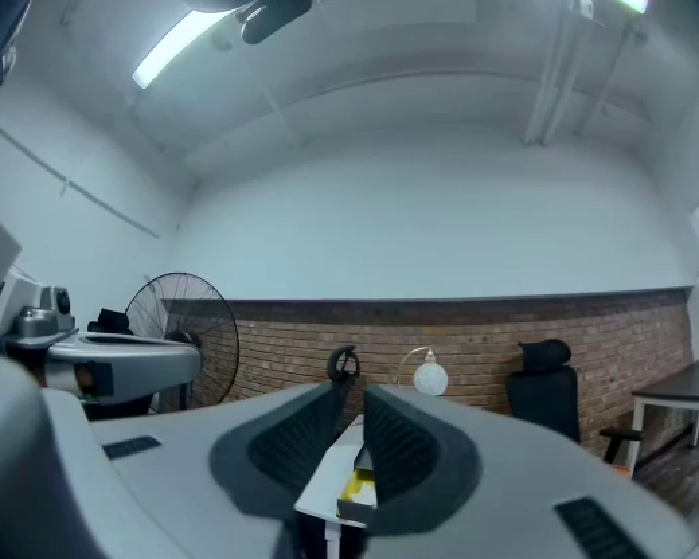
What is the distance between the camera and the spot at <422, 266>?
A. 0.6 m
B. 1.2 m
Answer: B
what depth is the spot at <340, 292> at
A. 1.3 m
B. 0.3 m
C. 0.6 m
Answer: A
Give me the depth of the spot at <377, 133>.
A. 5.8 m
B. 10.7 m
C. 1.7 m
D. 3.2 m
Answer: C
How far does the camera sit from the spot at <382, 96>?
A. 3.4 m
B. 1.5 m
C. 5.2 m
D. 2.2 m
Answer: B
